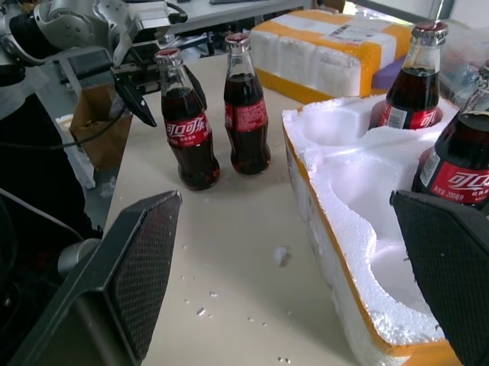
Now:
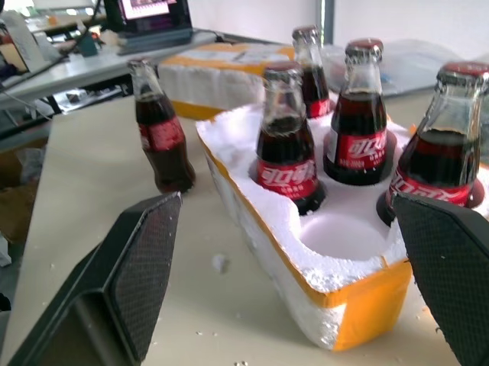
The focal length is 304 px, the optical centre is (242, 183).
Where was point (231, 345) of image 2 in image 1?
[280, 341]
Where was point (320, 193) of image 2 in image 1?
hidden
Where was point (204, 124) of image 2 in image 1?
[291, 114]
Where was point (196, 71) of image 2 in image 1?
[289, 43]
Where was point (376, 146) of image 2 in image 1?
[484, 183]
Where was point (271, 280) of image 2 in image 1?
[330, 288]
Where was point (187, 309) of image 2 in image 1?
[244, 295]
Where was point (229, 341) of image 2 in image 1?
[278, 337]
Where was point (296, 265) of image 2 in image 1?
[365, 304]
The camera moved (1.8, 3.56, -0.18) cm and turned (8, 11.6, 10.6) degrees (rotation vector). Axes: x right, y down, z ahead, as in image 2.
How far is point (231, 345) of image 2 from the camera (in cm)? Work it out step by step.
Same point in image 1: (280, 341)
Lens distortion: small
Corrected for the turn = (280, 341) rotated by (-8, -11.6, -10.6) degrees = (254, 391)
Parallax in y = 391 - 345 = 46 px
Pixels from centre = 391 - 183 = 208 px
Depth = (focal length * move down - pixels from centre * move ahead) / parallax = (304 * 3.56 - 208 * (-0.18)) / 46 = (1082.24 - (-37.44)) / 46 = 1119.68 / 46 = 24.3 cm
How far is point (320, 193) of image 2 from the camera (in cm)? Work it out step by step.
Same point in image 1: hidden, so can't triangulate
Depth ≈ 26.7 cm
